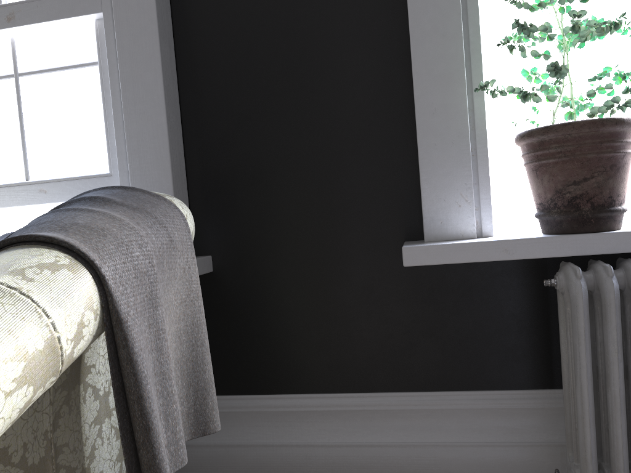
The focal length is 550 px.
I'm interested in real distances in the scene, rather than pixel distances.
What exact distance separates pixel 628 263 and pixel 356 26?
1261mm

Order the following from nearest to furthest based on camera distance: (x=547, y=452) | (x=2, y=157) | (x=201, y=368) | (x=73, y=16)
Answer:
(x=201, y=368) < (x=547, y=452) < (x=73, y=16) < (x=2, y=157)

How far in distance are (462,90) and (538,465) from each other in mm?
1384

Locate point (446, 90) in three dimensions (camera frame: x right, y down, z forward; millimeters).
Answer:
(453, -544, 1890)

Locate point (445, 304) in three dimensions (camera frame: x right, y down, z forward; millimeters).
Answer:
(493, 217, 2076)

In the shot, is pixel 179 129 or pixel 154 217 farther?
pixel 179 129

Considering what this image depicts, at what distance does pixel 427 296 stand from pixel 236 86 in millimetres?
1113

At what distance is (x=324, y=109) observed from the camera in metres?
2.11

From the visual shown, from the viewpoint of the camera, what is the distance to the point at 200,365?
3.93ft

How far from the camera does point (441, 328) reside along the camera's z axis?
2.08 metres

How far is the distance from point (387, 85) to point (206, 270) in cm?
100

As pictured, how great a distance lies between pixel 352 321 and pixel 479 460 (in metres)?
0.70

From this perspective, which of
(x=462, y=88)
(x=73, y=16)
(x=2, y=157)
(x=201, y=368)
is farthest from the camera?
(x=2, y=157)

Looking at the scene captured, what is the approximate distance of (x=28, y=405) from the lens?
720 millimetres

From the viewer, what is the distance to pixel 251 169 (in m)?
2.18

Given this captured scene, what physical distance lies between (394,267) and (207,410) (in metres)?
1.08

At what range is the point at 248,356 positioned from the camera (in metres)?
2.24

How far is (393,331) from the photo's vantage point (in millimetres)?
2118

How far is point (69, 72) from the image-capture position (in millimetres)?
2272

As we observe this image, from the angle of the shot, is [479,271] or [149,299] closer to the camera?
[149,299]

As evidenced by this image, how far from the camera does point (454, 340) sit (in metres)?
2.08

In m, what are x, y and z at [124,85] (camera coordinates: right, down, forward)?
(-0.74, -0.63, 2.11)

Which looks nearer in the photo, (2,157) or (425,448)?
(425,448)
